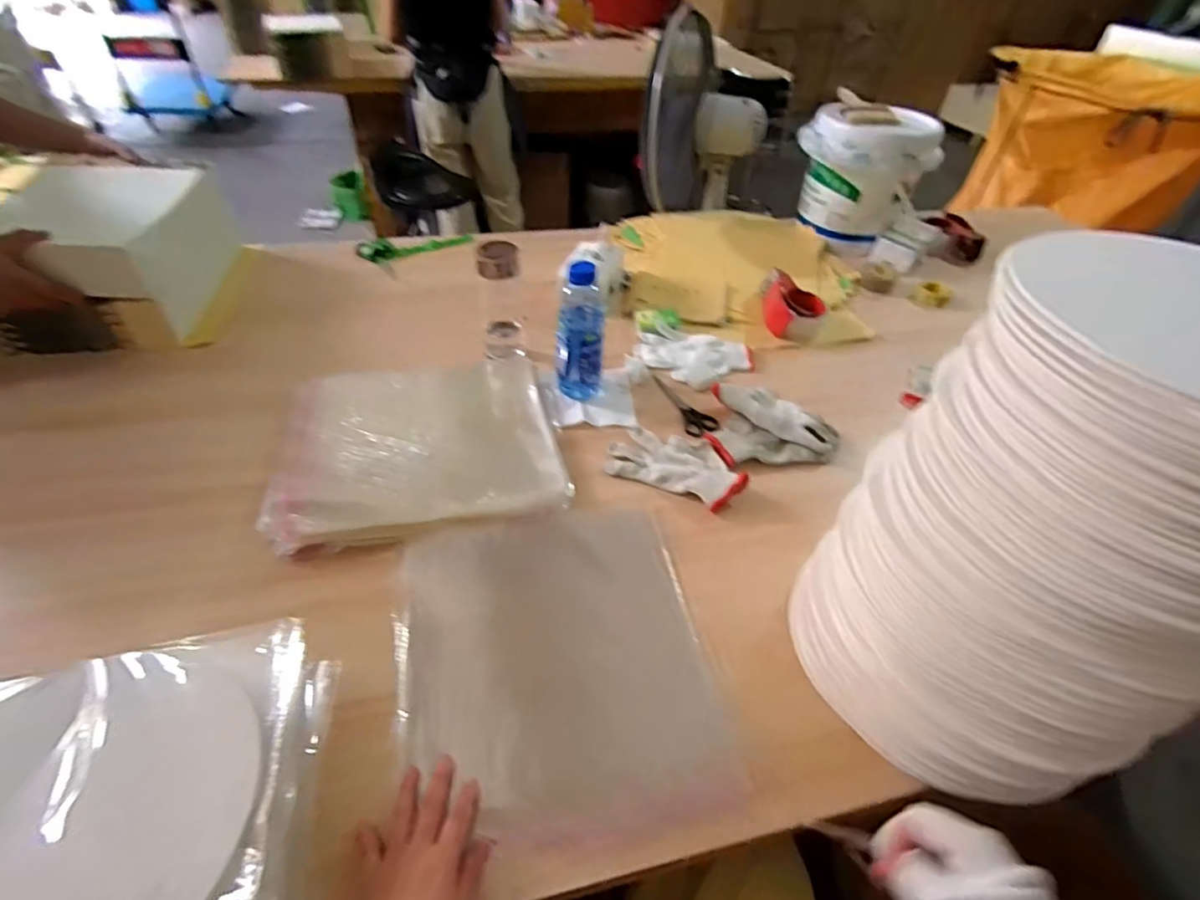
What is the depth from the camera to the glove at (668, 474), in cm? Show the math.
Edge pixels: (613, 443), (743, 490)
Physical size across the line of sight ~ 18.6 cm
Size in the image = sqrt((743 - 613)**2 + (490 - 443)**2) = 138 px
Focal length ~ 560 px
Distance = focal length * physical size / size in the image = 560 * 18.6 / 138 = 75.5 cm
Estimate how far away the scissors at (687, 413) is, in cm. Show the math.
Edge pixels: (651, 377), (718, 429)
Physical size across the line of sight ~ 13.3 cm
Size in the image = sqrt((718 - 651)**2 + (429 - 377)**2) = 85 px
Distance = focal length * physical size / size in the image = 560 * 13.3 / 85 = 87.6 cm
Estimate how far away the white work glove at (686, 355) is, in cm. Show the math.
Edge pixels: (638, 337), (752, 368)
Physical size across the line of sight ~ 20.0 cm
Size in the image = sqrt((752 - 638)**2 + (368 - 337)**2) = 118 px
Distance = focal length * physical size / size in the image = 560 * 20.0 / 118 = 94.9 cm
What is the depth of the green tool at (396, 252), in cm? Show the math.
Edge pixels: (360, 258), (469, 236)
Physical size across the line of sight ~ 23.7 cm
Size in the image = sqrt((469 - 360)**2 + (258 - 236)**2) = 111 px
Distance = focal length * physical size / size in the image = 560 * 23.7 / 111 = 119.6 cm
